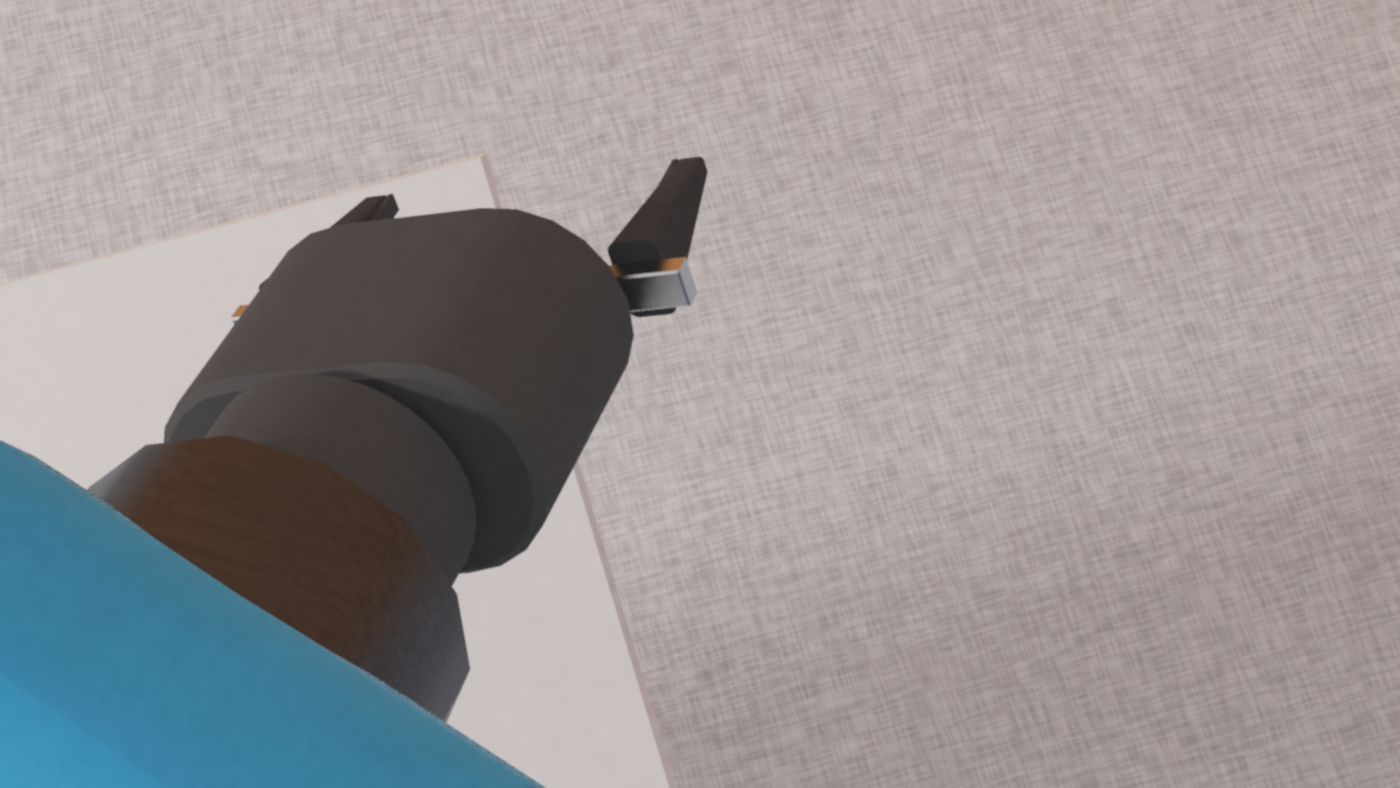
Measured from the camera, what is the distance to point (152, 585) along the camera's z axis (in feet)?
1.56

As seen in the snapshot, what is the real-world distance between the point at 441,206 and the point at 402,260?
233 millimetres

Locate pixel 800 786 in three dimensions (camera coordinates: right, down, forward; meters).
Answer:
(0.051, 0.200, 1.489)

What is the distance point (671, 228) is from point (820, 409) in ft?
3.13

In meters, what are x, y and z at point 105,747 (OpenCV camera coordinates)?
(-0.091, 0.054, 0.445)

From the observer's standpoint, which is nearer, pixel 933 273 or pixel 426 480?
pixel 426 480

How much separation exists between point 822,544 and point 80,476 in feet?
2.57

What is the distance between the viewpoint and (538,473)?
0.56 metres

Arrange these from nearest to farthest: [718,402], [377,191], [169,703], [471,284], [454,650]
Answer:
[169,703], [454,650], [471,284], [377,191], [718,402]

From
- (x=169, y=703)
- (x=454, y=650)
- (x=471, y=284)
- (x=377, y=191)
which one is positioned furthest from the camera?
(x=377, y=191)

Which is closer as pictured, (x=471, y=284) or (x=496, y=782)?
(x=496, y=782)

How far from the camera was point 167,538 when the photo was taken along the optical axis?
0.50 m

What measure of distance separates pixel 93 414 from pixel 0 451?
1.024 ft

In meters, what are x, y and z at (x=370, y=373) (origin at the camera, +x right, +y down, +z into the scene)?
(-0.063, -0.004, 0.558)

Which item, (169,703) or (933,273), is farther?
(933,273)

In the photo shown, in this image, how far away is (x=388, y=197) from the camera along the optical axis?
2.217 ft

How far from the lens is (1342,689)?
1505 millimetres

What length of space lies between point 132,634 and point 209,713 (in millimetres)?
19

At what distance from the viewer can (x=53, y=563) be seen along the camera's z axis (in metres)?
0.47

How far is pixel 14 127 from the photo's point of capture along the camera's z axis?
1.64 meters

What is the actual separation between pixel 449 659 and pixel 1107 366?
1.08 metres

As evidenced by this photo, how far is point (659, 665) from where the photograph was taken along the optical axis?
1.51 metres

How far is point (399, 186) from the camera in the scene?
0.82 meters
